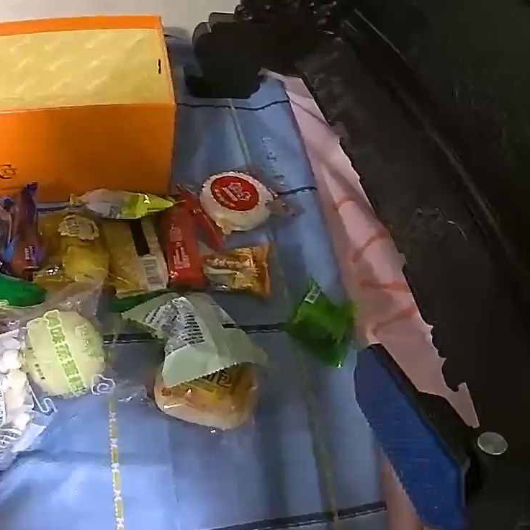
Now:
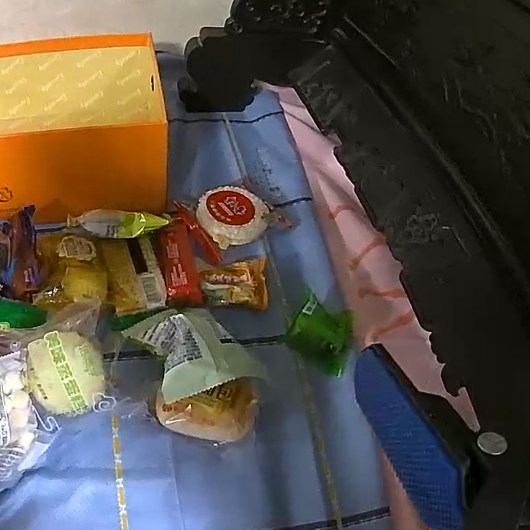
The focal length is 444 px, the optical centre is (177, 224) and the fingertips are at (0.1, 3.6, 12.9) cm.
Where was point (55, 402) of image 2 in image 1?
[53, 383]
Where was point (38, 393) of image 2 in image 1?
[35, 373]
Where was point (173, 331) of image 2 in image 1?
[175, 315]
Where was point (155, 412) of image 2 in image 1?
[153, 397]
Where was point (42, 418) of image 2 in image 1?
[39, 399]
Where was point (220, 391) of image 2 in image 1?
[221, 376]
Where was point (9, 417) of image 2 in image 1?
[5, 397]
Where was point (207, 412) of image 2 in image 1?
[207, 398]
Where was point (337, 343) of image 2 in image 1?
[338, 333]
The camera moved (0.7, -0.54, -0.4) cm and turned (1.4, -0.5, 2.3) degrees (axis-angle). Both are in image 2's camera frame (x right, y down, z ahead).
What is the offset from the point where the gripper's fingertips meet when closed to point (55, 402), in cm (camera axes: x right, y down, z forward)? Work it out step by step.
In image 1: (53, 383)
Lens distortion: too large to triangulate
Depth by eye ~ 27.4 cm
Right of the camera ~ -8.2 cm
Down from the camera ~ 12.0 cm
From the fingertips = (right, down, depth) - fingertips = (-8.2, 12.0, 27.4) - (0.1, 3.6, 12.9) = (-8.3, 8.4, 14.5) cm
Between the fingers? no
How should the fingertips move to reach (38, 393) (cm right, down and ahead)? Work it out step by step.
In image 1: (35, 373)
Lens distortion: too large to triangulate
Depth by eye ~ 27.2 cm
Right of the camera ~ -9.3 cm
Down from the camera ~ 11.3 cm
From the fingertips = (right, down, depth) - fingertips = (-9.3, 11.3, 27.2) - (0.1, 3.6, 12.9) = (-9.4, 7.7, 14.3) cm
Between the fingers? no
